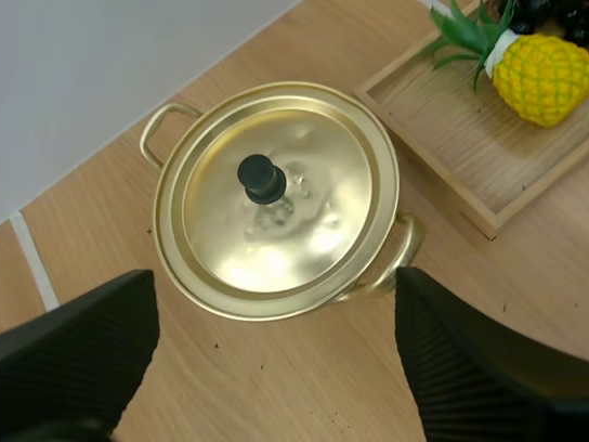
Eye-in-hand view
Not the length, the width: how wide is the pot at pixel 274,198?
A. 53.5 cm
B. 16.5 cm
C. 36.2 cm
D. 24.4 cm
B
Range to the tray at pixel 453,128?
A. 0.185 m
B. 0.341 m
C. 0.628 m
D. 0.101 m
B
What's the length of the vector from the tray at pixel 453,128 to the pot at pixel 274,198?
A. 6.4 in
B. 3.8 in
A
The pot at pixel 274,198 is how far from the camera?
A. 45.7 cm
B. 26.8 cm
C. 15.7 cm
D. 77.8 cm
B
